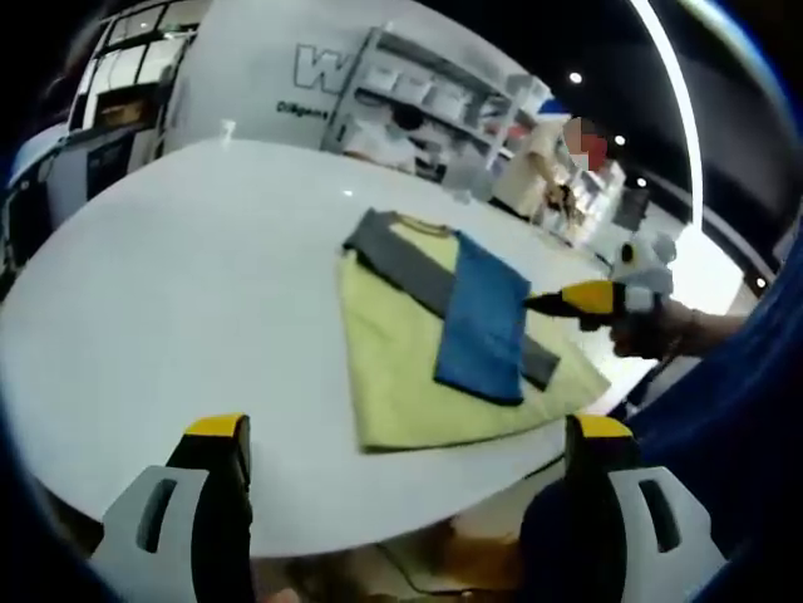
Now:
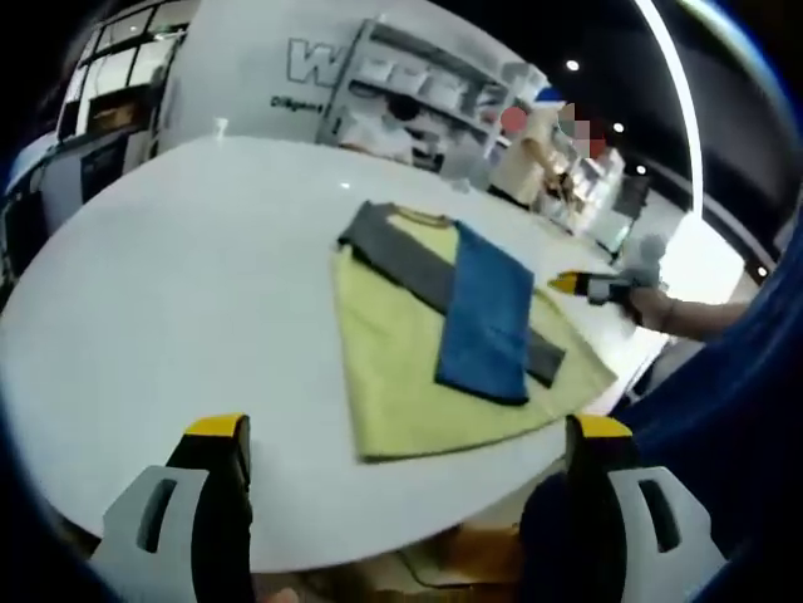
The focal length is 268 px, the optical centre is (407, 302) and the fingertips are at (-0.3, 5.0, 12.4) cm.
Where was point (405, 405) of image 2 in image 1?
[406, 402]
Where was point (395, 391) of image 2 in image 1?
[396, 389]
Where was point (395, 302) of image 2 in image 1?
[397, 306]
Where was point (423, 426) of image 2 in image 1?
[422, 422]
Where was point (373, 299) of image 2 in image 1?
[376, 303]
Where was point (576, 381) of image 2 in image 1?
[570, 386]
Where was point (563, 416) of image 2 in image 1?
[562, 416]
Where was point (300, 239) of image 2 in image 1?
[304, 244]
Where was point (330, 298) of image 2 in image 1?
[335, 301]
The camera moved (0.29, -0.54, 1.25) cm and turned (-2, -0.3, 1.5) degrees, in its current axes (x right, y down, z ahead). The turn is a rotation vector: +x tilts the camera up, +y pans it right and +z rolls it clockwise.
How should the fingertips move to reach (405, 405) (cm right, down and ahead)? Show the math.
In image 1: (406, 402)
Lens distortion: small
With the camera's turn undone = (406, 402) rotated by (2, 0.3, -1.5) degrees = (410, 391)
Shift in y = 391 - 405 = -14 px
Pixels from centre = 391 - 302 = 89 px
Depth = (focal length * move down - pixels from centre * move ahead) / shift = (268 * (-0.54) - 89 * 1.25) / (-14) = (-144.72 - 111.25) / (-14) = -255.97 / (-14) = 18.3 cm
Right of the camera ~ -0.1 cm
Down from the camera ~ 7.4 cm
Offset = (right, down, depth) - fingertips = (-0.1, 7.4, 18.3) - (-0.3, 5.0, 12.4) = (0.2, 2.4, 5.9) cm
Between the fingers? no
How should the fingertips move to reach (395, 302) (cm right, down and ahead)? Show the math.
In image 1: (397, 306)
Lens distortion: small
With the camera's turn undone = (397, 306) rotated by (2, 0.3, -1.5) degrees = (398, 297)
Shift in y = 297 - 302 = -5 px, too small to triangulate
Depth ~ 26.5 cm
Right of the camera = (x - centre x) * depth / focal length = (395 - 407) * 26.5 / 268 = -1.2 cm
Down from the camera = (y - centre y) * depth / focal length = (302 - 302) * 26.5 / 268 = 0.0 cm
Offset = (right, down, depth) - fingertips = (-1.2, 0.0, 26.5) - (-0.3, 5.0, 12.4) = (-0.9, -5.0, 14.1) cm
Between the fingers? no
